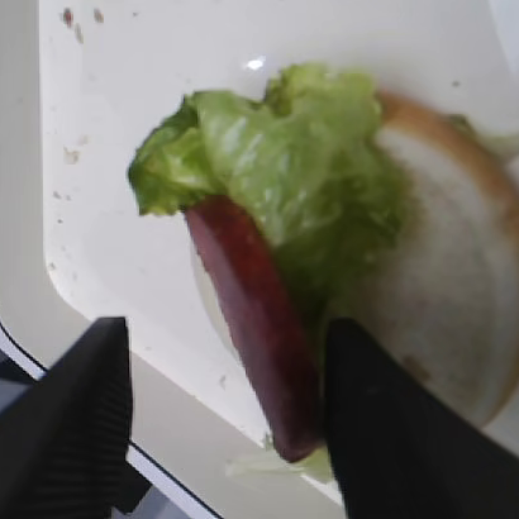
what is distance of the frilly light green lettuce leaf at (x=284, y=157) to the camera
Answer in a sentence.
The distance between the lens and the frilly light green lettuce leaf is 11.6 cm.
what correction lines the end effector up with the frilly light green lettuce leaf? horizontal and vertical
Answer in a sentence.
In the wrist camera view, aligning the jaws with the frilly light green lettuce leaf takes a move of 1.1 cm to the right and 3.9 cm up.
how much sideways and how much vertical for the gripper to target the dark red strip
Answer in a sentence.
Depth aside, aligning with the dark red strip needs a move of 0.6 cm to the right and 1.1 cm up.
